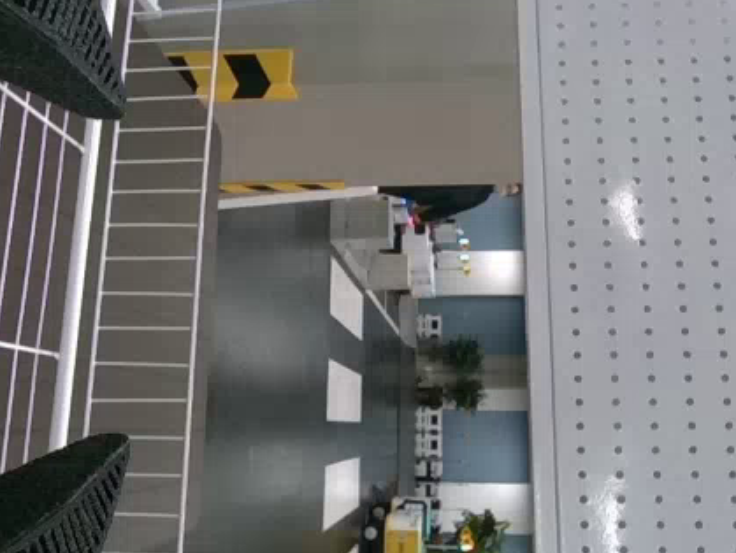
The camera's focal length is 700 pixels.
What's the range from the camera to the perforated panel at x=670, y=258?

0.486 m.

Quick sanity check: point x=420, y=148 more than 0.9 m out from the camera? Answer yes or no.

Yes.

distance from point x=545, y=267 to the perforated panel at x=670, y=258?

0.089 m.

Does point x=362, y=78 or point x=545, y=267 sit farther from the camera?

Point x=362, y=78.

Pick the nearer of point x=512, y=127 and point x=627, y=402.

Point x=627, y=402.

